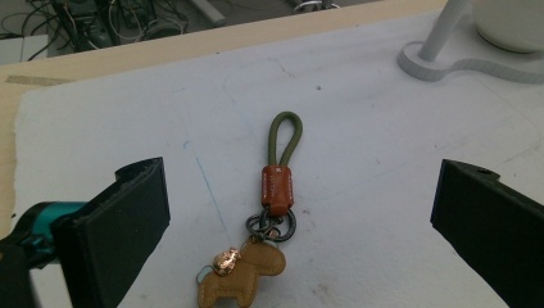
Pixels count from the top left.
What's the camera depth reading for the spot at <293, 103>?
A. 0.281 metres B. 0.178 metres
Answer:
A
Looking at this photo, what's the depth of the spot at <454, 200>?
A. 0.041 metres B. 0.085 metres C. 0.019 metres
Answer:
B
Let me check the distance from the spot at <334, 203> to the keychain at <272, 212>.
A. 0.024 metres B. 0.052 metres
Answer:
B
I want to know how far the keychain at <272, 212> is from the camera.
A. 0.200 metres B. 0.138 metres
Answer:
A
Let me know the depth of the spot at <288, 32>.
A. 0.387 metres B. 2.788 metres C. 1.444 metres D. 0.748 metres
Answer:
A
